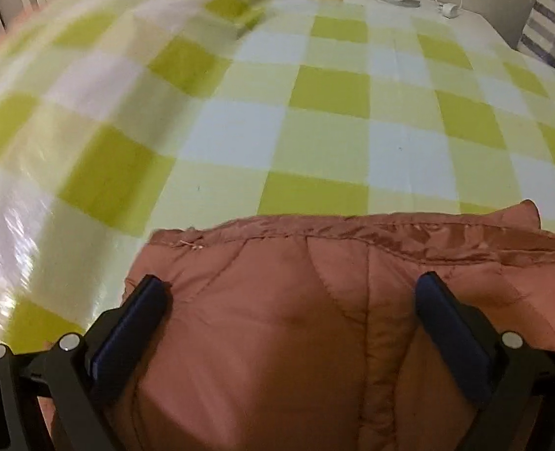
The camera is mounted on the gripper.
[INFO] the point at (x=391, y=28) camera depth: 9.8 inches
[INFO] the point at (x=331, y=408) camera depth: 3.4 inches
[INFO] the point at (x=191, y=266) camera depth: 4.8 inches
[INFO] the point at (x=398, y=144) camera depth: 6.7 inches
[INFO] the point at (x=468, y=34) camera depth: 10.2 inches
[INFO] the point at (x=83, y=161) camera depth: 5.4 inches
